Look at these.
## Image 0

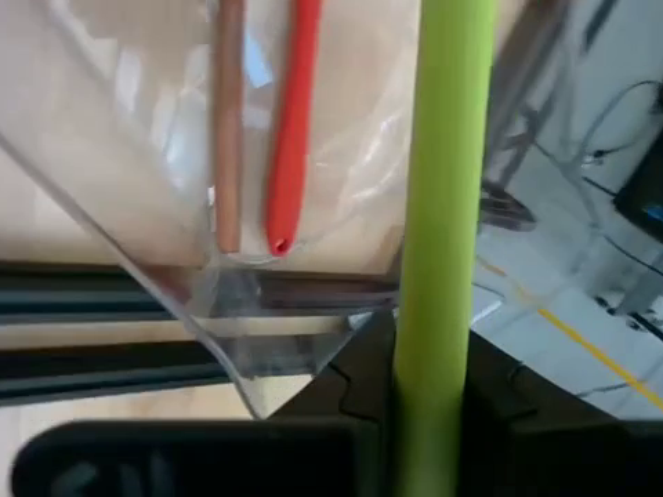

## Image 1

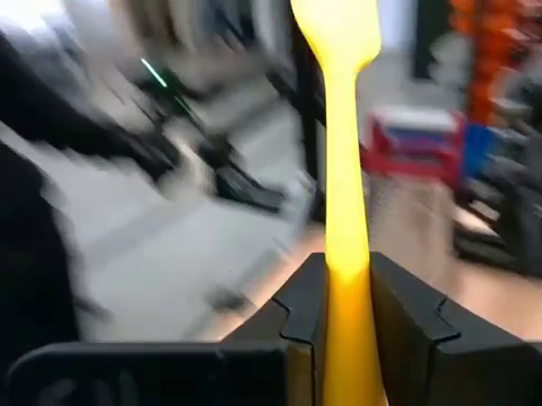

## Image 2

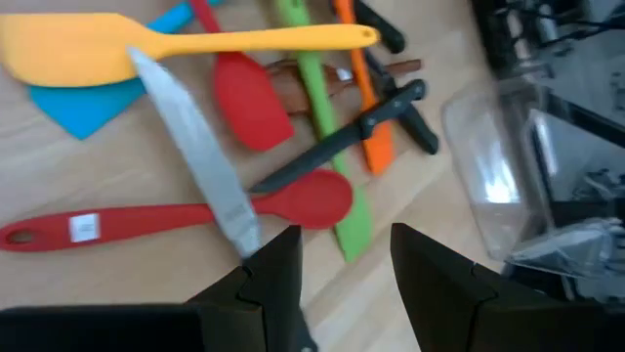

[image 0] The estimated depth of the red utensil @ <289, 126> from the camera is 21 cm.
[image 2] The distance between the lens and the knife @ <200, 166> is 18 cm.
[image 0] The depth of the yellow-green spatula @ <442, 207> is 6 cm.
